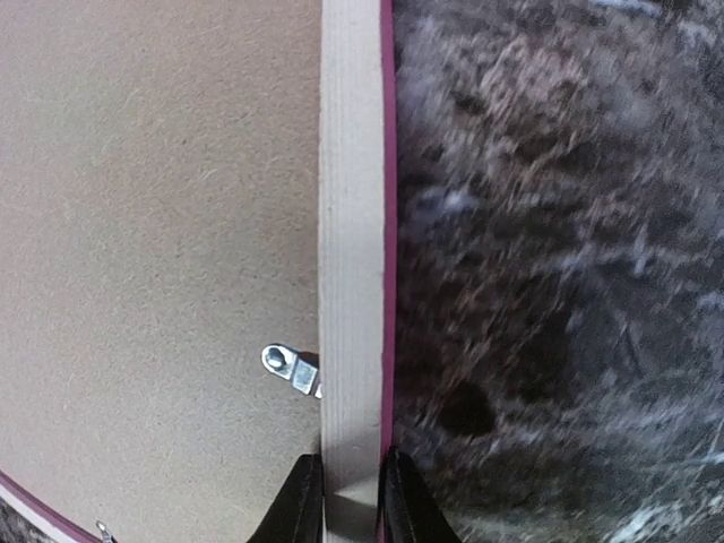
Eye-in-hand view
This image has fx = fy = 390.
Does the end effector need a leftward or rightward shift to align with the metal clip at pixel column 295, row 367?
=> Hmm, left.
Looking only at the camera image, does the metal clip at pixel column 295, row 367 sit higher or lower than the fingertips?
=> The metal clip at pixel column 295, row 367 is higher in the camera image.
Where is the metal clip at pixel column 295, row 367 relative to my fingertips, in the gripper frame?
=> The gripper should go 1.5cm left, 2.2cm up and 1.6cm forward.
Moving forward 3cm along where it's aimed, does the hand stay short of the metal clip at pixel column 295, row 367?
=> no
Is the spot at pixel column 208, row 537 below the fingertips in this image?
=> Yes.
